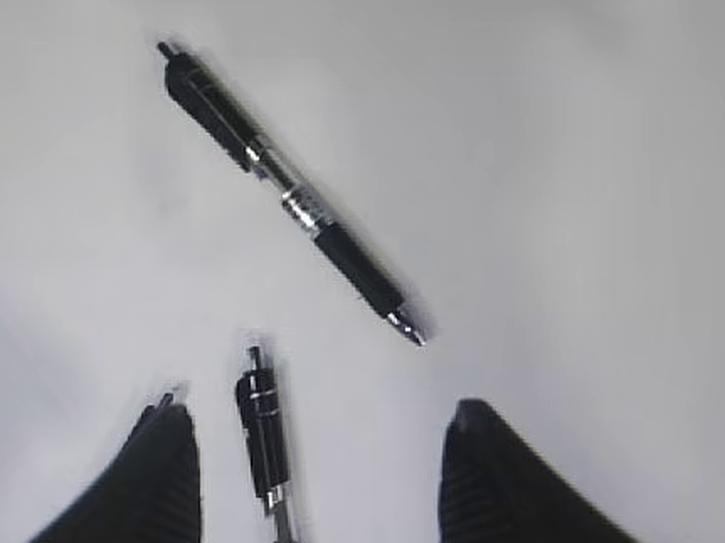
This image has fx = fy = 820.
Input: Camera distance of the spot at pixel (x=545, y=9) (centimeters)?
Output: Roughly 28.5 cm from the viewpoint.
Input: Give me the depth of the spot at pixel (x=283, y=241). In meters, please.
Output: Depth: 0.308 m.
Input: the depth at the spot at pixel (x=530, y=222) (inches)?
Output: It's 11.5 in away.
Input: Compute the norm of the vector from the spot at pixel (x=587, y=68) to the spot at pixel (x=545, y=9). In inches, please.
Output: Just about 1.0 in.
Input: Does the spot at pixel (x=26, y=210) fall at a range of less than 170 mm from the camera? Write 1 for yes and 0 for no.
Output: 0
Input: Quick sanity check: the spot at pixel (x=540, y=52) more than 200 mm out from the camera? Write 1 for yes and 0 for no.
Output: 1
